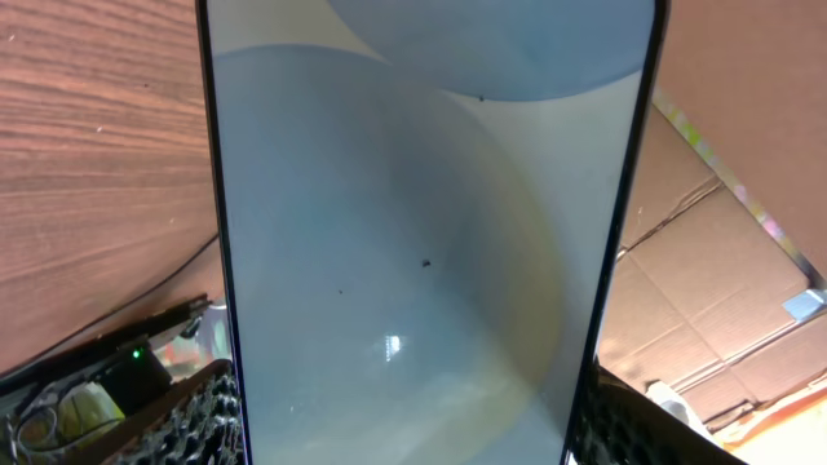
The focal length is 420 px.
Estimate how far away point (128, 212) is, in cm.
32.9
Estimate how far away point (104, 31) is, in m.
0.19
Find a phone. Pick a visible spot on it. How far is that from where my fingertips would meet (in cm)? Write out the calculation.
Where the fingertips would meet: at (410, 381), depth ≈ 9.5 cm
Phone: at (427, 122), depth ≈ 7.2 cm
Ahead = object depth − fingertip depth = 7.2 − 9.5 = -2.3 cm
Right of the fingertips ≈ 0.3 cm
Down from the fingertips ≈ -5.3 cm
Straight-line distance = √(ahead² + right² + down²) = √((-2.3)² + 0.3² + (-5.3)²) = 5.8 cm
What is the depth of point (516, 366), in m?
0.09
